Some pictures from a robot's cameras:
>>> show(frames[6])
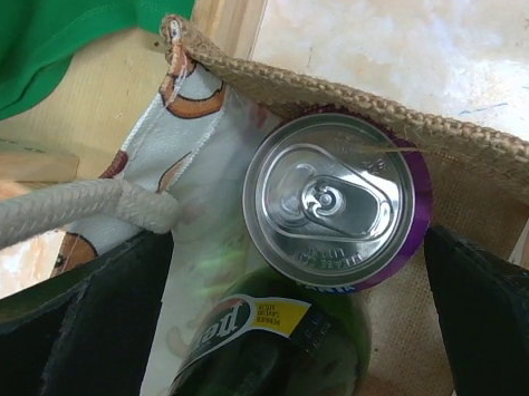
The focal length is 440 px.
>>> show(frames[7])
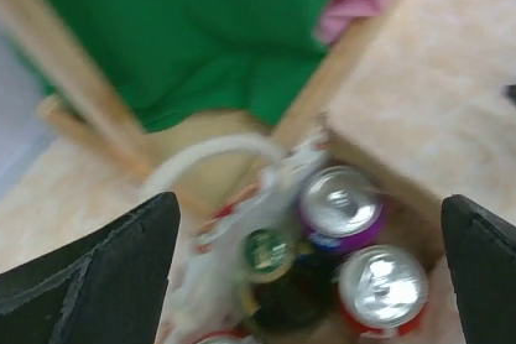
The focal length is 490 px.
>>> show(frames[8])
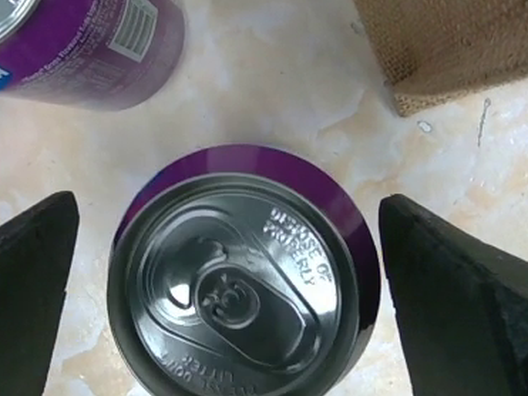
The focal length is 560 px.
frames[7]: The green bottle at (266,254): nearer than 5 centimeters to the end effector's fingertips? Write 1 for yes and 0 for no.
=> 0
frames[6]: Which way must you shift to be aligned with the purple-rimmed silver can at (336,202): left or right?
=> Right, I think.
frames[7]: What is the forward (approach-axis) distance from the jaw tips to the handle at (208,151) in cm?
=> Approx. 6.2 centimeters.
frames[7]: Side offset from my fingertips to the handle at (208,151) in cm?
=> Estimate: 4.8 centimeters left.
